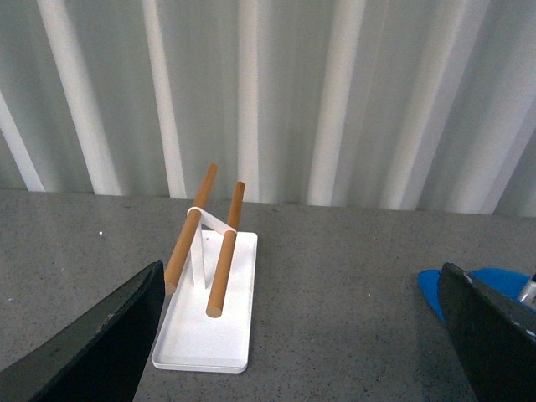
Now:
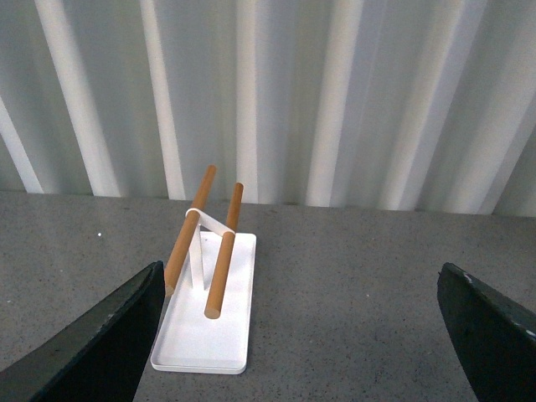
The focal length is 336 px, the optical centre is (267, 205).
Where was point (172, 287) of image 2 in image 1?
[173, 286]
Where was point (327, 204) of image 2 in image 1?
[329, 203]
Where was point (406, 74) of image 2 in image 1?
[408, 74]
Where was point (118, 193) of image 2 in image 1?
[119, 192]
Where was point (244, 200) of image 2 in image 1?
[245, 199]
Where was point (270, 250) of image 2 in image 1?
[271, 249]
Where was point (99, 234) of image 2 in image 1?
[100, 233]
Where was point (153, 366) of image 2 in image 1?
[154, 364]
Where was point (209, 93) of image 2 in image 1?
[211, 91]
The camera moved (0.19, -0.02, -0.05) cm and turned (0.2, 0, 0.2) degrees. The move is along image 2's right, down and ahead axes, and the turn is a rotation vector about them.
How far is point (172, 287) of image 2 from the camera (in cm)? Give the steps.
Same point in image 1: (173, 286)
Lens distortion: small
With the camera's turn undone = (173, 286) rotated by (-0.2, 0, -0.2) degrees = (173, 288)
Disparity in x = 173 − 172 = 1 px, too small to triangulate
Depth ≈ 28.9 cm
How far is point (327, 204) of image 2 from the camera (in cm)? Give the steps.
Same point in image 1: (329, 203)
Lens distortion: small
With the camera's turn undone = (329, 203) rotated by (-0.2, 0, -0.2) degrees = (329, 204)
Disparity in x = 329 − 327 = 2 px, too small to triangulate
Depth ≈ 68.9 cm
